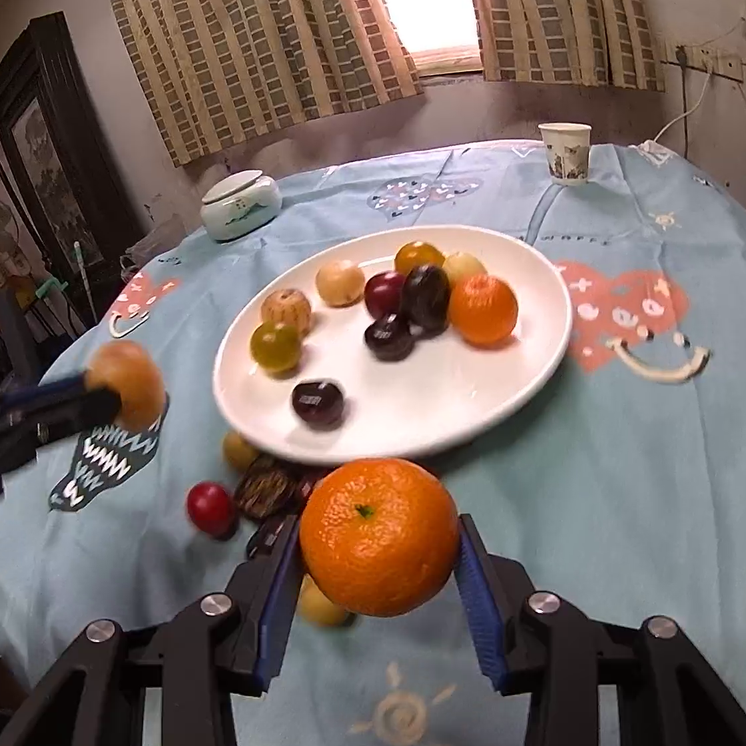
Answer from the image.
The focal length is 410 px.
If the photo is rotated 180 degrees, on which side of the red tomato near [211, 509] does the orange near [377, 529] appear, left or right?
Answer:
Left.
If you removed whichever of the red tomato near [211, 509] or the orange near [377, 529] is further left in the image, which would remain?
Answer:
The orange.
